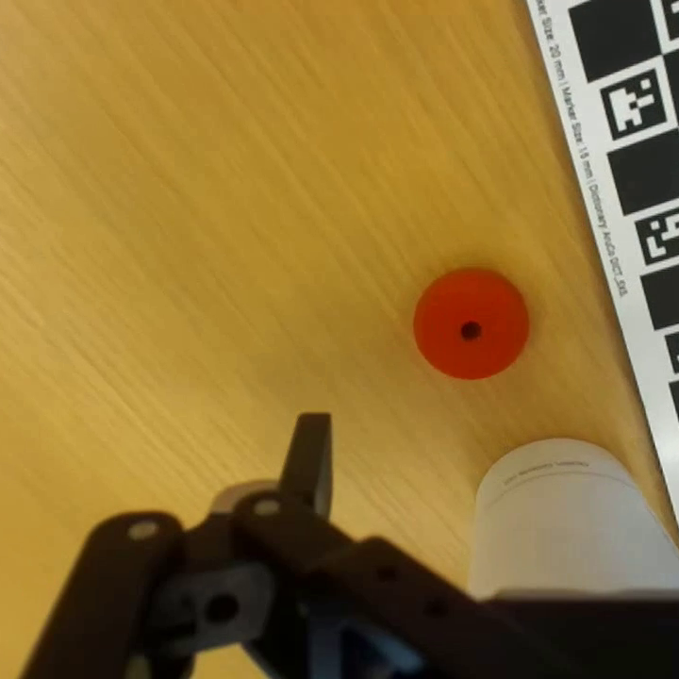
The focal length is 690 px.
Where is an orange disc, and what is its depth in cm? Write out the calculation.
Position in the image: (471, 312)
Edge pixels: (413, 324), (528, 324)
Apparent size = 528 − 413 = 115 px
Actual size ≈ 3.7 cm
Depth = focal length × actual size ÷ apparent size = 690 × 3.7 ÷ 115 = 22.2 cm
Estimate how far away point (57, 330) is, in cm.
24.4
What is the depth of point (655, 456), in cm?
24.8
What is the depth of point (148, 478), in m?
0.270
